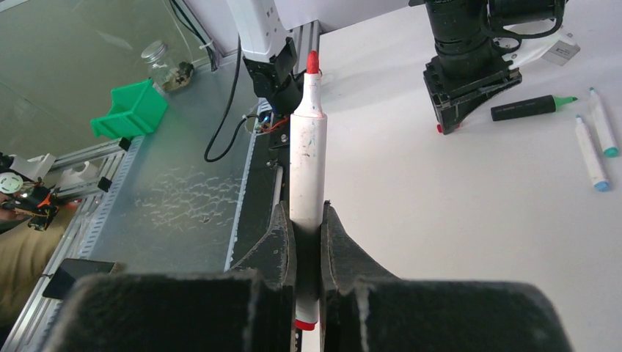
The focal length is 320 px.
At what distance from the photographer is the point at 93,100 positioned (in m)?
1.087

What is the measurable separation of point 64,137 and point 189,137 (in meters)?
0.878

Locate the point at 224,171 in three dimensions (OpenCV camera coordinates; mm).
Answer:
(-171, -9, 605)

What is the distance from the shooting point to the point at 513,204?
37.5 cm

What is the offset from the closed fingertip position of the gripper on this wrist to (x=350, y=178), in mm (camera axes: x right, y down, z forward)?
(58, -13, 338)

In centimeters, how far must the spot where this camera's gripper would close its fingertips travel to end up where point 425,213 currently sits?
30.2

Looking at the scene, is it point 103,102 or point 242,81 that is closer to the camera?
point 242,81

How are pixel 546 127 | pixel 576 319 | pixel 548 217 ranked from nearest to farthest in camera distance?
pixel 576 319
pixel 548 217
pixel 546 127

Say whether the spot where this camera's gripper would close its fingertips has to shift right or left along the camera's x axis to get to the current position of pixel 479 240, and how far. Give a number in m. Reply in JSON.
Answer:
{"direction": "right", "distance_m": 0.195}

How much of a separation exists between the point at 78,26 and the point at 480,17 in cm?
103.5

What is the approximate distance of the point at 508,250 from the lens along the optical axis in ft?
1.148

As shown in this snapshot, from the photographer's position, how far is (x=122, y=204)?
0.670 metres

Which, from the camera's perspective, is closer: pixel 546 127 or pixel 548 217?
pixel 548 217

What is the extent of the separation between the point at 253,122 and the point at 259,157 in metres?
0.106

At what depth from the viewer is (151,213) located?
2.028 feet

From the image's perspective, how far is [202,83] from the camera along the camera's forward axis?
838mm

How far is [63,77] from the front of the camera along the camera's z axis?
1.028 meters

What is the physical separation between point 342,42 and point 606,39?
17.70 inches

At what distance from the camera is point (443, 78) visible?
39.8cm

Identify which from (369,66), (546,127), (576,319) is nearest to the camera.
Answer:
(576,319)

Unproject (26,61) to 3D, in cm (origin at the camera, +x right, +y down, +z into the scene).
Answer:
(-91.6, -36.4, 100.1)

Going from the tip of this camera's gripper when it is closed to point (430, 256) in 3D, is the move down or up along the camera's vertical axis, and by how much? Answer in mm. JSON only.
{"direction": "down", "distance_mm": 80}

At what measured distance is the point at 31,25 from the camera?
2.939 feet

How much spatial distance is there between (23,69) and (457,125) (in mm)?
1319

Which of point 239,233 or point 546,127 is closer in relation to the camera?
point 546,127

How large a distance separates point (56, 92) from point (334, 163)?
3.657 feet

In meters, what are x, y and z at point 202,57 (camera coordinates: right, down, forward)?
(-0.314, -0.333, 0.885)
